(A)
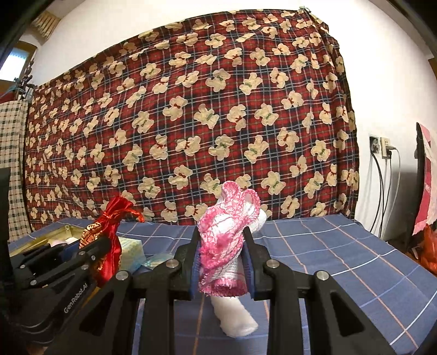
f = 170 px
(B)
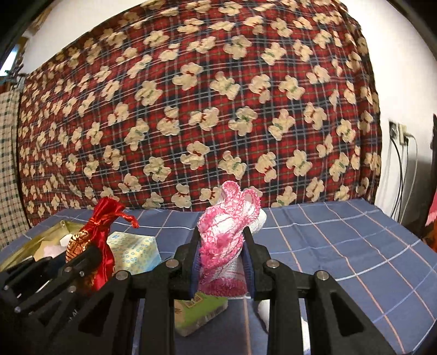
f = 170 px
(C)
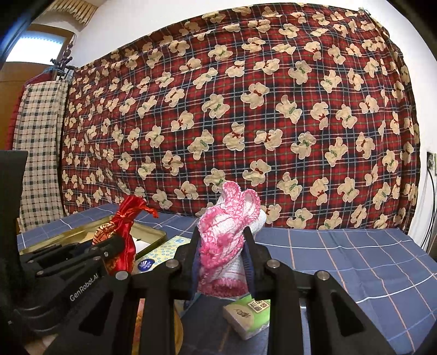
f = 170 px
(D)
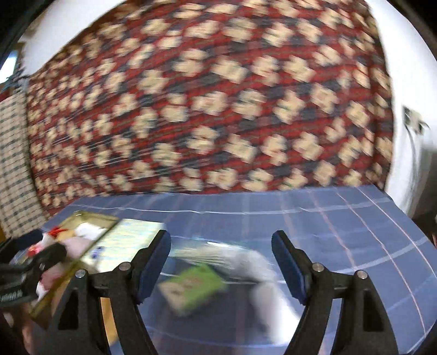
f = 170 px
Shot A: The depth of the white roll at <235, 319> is 14.4 cm.
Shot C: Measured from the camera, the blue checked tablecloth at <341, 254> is 28.1 cm away.
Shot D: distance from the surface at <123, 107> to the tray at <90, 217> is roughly 31.0 cm
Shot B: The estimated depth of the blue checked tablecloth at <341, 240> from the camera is 26.0 cm.
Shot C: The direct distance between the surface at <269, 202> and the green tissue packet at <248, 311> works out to 33.5 cm.
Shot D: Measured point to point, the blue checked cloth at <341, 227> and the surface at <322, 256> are 10.2 cm apart.
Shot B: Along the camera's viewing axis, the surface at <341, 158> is 40.7 cm out.
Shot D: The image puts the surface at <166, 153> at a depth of 43.4 cm.
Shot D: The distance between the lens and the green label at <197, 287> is 17.0 cm.
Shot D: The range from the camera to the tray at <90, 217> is 32.8 cm.
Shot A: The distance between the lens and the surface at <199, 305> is 19.6 cm.
